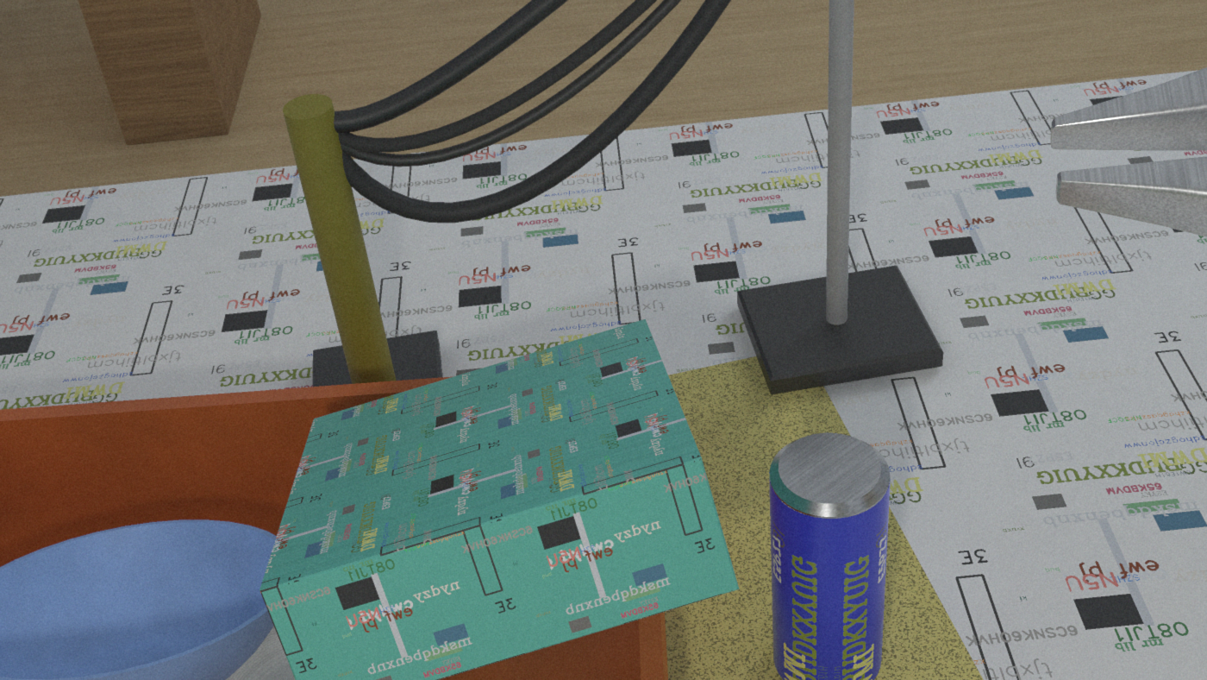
the box at (494,516) depth from viewpoint: 0.569 meters.
the can at (828,557) depth value: 0.648 meters.
far object the spot at (643,545) vs the spot at (1123,28): The spot at (1123,28).
